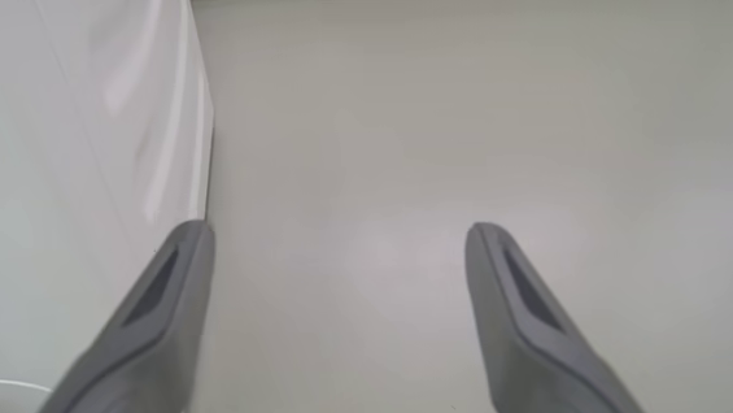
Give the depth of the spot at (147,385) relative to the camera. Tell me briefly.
Approximately 8 centimeters.
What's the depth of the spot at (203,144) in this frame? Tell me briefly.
Roughly 69 centimeters.
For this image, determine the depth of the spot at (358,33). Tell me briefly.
Maybe 95 centimeters.
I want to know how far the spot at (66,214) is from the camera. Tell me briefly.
30 centimeters or so.
